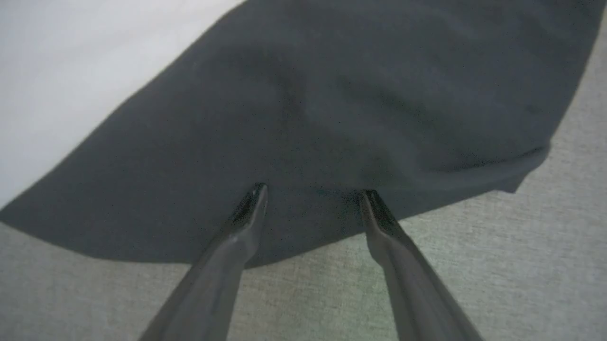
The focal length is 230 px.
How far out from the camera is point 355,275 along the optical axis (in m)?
0.10

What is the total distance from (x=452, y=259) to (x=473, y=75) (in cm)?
8.4

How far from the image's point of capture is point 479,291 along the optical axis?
0.338 feet

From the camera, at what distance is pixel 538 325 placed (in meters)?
0.10

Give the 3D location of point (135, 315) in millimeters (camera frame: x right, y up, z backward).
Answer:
(-77, -67, -103)

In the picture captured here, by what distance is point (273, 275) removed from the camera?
4.09 inches

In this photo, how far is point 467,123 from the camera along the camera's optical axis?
99 millimetres

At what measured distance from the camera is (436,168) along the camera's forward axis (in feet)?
0.34

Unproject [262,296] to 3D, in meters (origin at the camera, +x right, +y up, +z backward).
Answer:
(-0.019, -0.056, -0.102)

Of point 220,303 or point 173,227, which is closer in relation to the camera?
point 220,303

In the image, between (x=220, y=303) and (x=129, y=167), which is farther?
(x=129, y=167)

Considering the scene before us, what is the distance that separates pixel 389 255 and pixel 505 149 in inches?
3.08

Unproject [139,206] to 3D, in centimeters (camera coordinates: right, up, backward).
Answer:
(-7.3, -1.7, -10.2)

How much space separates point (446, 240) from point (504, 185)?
0.123 ft

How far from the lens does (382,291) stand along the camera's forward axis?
101 mm

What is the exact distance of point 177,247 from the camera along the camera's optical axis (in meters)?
0.10

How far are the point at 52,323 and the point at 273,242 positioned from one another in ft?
0.38

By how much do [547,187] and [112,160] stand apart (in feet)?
0.65

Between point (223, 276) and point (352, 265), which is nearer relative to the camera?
point (223, 276)

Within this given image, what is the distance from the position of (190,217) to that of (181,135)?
0.04m

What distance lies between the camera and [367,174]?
101 millimetres
